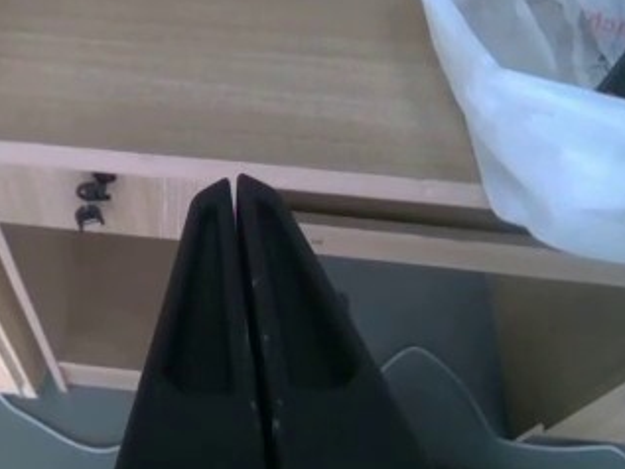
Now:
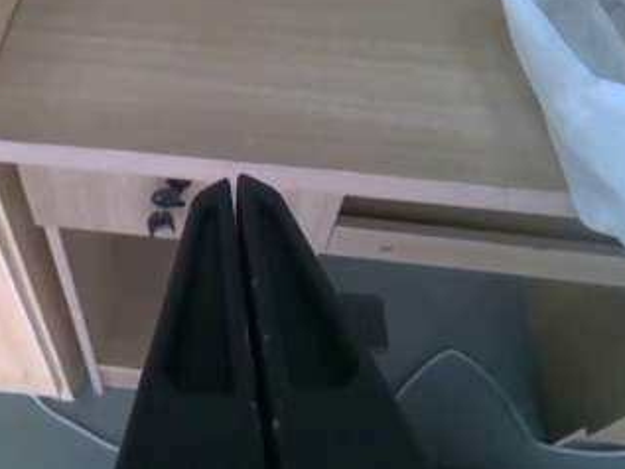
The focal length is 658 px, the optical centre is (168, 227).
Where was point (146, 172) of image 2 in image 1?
[71, 166]
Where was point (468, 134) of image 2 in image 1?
[387, 127]
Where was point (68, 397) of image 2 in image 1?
[30, 394]
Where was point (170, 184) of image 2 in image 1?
[95, 177]
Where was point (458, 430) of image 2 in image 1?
[419, 426]
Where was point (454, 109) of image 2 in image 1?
[375, 102]
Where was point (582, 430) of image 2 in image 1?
[540, 425]
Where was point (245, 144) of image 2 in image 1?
[166, 138]
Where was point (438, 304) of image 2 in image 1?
[403, 301]
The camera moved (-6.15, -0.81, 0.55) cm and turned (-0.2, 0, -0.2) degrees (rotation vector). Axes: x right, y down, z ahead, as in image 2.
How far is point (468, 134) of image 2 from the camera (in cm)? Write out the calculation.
In image 1: (387, 127)
Lens distortion: small
With the camera's turn undone = (387, 127) rotated by (0.2, 0, 0.2) degrees = (387, 125)
Parallax in x = 387 - 468 = -81 px
Pixels from centre = 387 - 168 = 219 px
Depth = (focal length * move right - pixels from centre * move ahead) / parallax = (658 * (-6.15) - 219 * 0.55) / (-81) = (-4046.7 - 120.45) / (-81) = -4167.15 / (-81) = 51.4 cm
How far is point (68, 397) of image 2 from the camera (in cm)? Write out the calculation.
In image 1: (30, 394)
Lens distortion: small
With the camera's turn undone = (30, 394) rotated by (0.2, 0, 0.2) degrees = (30, 391)
Parallax in x = 30 - 68 = -38 px
Pixels from centre = 30 - 168 = -138 px
Depth = (focal length * move right - pixels from centre * move ahead) / parallax = (658 * (-6.15) - (-138) * 0.55) / (-38) = (-4046.7 - (-75.9)) / (-38) = -3970.8 / (-38) = 104.5 cm
